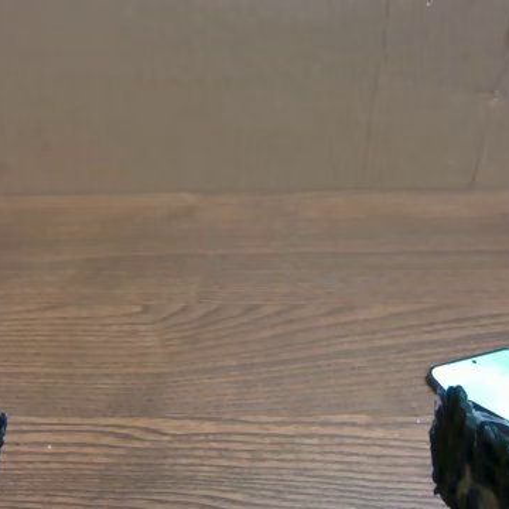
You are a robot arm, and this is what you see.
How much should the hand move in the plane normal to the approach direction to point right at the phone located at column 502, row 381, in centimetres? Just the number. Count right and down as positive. 18.9, 13.9
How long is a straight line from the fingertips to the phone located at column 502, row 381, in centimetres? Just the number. 28.9
